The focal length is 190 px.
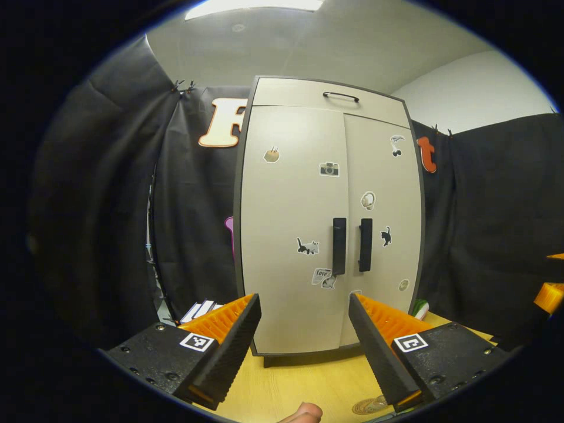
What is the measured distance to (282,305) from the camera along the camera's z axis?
394 mm

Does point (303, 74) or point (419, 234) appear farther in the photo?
point (303, 74)

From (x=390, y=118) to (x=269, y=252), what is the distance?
545 mm

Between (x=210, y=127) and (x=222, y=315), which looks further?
(x=210, y=127)

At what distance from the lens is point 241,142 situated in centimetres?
41.3

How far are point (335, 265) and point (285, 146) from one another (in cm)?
32.8

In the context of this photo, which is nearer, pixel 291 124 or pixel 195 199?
pixel 291 124

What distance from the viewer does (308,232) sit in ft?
1.329

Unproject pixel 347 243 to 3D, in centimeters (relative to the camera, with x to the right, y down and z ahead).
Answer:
(15.0, 8.4, 40.8)

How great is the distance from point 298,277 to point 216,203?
19.09 inches

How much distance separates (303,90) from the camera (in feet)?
1.393

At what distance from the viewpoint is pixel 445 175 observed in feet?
2.412

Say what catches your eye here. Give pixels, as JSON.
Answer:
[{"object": "round coaster", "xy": [369, 405]}]

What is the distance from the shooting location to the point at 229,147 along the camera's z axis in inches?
28.71

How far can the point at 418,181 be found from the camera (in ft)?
1.386

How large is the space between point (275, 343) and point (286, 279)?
23.0cm

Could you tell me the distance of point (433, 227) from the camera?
746 mm

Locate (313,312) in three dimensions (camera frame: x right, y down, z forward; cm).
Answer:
(7.0, 28.2, 39.6)
